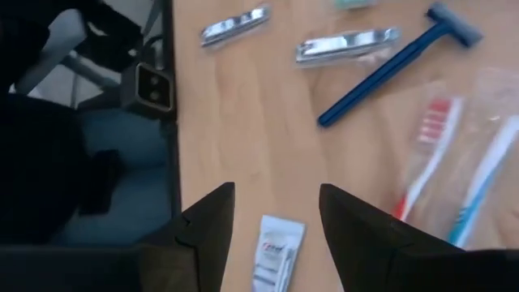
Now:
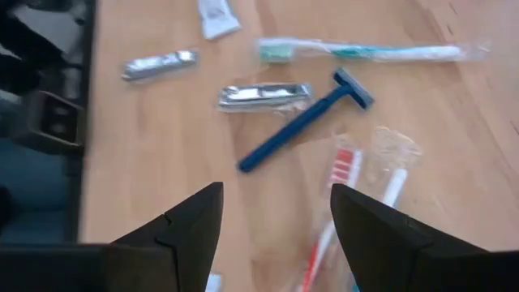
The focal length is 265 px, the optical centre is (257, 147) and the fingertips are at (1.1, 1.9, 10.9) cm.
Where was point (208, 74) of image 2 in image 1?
[282, 30]
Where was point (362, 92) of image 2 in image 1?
[465, 28]
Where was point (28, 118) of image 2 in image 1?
[131, 89]
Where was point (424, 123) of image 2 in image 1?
out of view
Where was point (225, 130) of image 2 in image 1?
[302, 86]
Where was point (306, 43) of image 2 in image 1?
out of view
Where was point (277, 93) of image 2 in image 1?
[358, 42]
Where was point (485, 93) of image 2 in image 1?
out of view
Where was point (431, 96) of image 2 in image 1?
out of view
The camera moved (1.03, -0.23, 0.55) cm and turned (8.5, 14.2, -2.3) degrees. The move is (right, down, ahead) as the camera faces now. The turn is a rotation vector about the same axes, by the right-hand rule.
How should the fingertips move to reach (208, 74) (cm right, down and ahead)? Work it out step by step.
Same point in image 1: (282, 30)
Lens distortion: small
Corrected for the turn = (282, 30) rotated by (-8.5, -14.2, 2.3) degrees = (220, 74)
Parallax in x = 220 - 208 = 12 px
Pixels from centre = 220 - 257 = -37 px
Depth = (focal length * move right - pixels from centre * move ahead) / parallax = (265 * 1.03 - (-37) * 0.55) / 12 = (272.95 - (-20.35)) / 12 = 293.3 / 12 = 24.4 cm
Right of the camera = (x - centre x) * depth / focal length = (208 - 257) * 24.4 / 265 = -4.5 cm
Down from the camera = (y - centre y) * depth / focal length = (74 - 147) * 24.4 / 265 = -6.7 cm
From the fingertips = (right, down, depth) - fingertips = (-4.5, -6.7, 24.4) - (1.1, 1.9, 10.9) = (-5.6, -8.6, 13.5) cm
Between the fingers? no
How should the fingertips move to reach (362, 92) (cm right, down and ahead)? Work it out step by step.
Same point in image 1: (465, 28)
Lens distortion: small
Corrected for the turn = (465, 28) rotated by (-8.5, -14.2, 2.3) degrees = (371, 91)
Parallax in x = 371 - 362 = 9 px, too small to triangulate
Depth ≈ 20.4 cm
Right of the camera = (x - centre x) * depth / focal length = (362 - 257) * 20.4 / 265 = 8.1 cm
Down from the camera = (y - centre y) * depth / focal length = (92 - 147) * 20.4 / 265 = -4.2 cm
From the fingertips = (right, down, depth) - fingertips = (8.1, -4.2, 20.4) - (1.1, 1.9, 10.9) = (7.0, -6.1, 9.5) cm
Between the fingers? no
